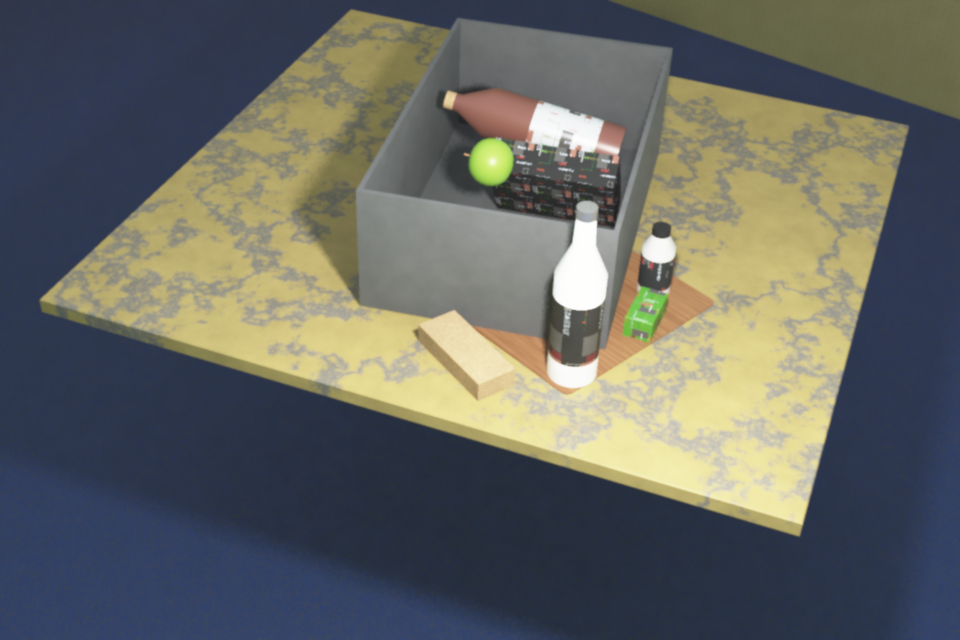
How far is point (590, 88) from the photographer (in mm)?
2436

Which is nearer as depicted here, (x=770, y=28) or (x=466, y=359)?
(x=466, y=359)

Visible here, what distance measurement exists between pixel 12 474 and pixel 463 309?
139.8cm

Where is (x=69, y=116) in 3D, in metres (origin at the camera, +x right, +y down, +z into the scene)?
(-1.298, -0.644, 4.146)

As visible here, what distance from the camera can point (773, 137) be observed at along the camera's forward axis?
2.554 metres

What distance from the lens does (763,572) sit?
9.135 feet

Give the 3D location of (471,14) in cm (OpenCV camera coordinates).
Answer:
(-3.1, -111.4, 478.3)

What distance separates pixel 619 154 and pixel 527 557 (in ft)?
2.933

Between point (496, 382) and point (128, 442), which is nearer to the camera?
point (496, 382)

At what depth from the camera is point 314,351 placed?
6.628 feet

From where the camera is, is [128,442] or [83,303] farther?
[128,442]

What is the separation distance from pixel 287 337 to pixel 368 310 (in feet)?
0.463

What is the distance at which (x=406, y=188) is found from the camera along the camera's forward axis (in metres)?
2.238

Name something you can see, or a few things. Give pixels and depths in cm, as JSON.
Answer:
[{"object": "bottle", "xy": [577, 305], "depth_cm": 187.1}]

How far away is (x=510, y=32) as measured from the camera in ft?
7.893

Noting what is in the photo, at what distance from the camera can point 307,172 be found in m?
2.410

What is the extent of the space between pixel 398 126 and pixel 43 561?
4.262 feet

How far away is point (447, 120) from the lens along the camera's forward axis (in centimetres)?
245.5
